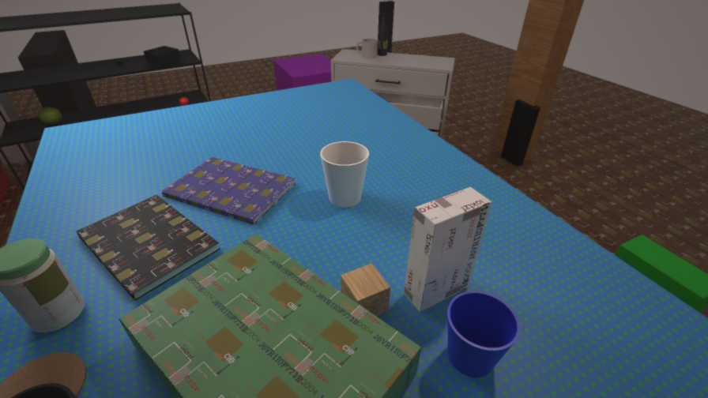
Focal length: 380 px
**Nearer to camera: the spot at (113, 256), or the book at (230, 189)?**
spot at (113, 256)

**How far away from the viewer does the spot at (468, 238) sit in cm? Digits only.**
50.7

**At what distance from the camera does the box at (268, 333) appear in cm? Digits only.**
45.3

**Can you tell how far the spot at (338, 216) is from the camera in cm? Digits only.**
72.2

